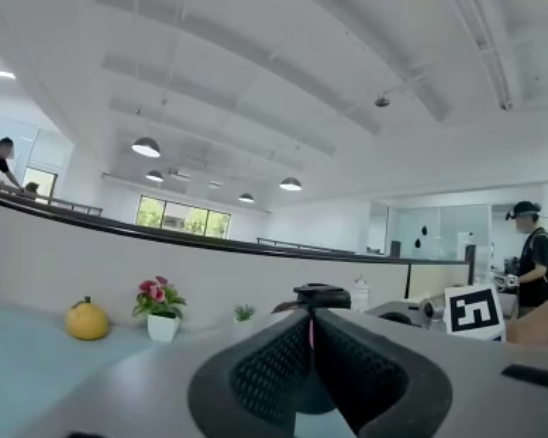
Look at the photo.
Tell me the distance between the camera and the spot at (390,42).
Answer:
About 1.97 meters.
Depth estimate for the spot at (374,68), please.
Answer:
About 2.54 meters.
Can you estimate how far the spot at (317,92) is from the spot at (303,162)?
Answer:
About 2.87 meters.
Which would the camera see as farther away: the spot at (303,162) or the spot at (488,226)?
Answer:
The spot at (303,162).
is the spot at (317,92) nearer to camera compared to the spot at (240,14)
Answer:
No.
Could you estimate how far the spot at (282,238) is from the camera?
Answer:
About 6.07 meters.
